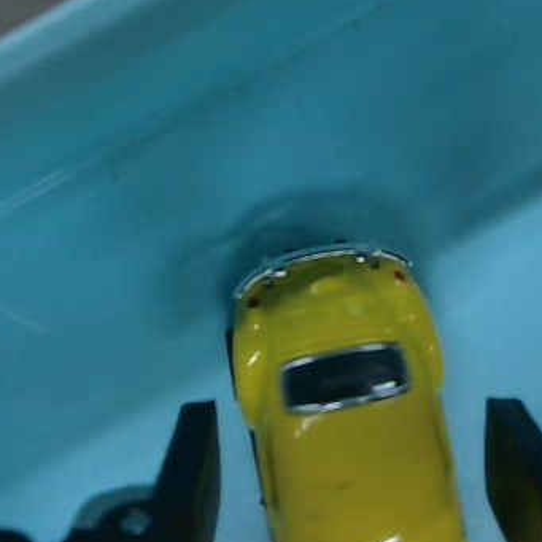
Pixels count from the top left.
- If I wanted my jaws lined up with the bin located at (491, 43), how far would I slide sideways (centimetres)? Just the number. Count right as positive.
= +3.5
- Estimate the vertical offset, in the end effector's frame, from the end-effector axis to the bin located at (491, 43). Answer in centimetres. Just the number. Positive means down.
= -8.6
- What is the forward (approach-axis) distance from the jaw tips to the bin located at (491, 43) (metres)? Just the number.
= 0.026
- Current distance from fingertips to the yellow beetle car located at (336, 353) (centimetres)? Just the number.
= 2.3
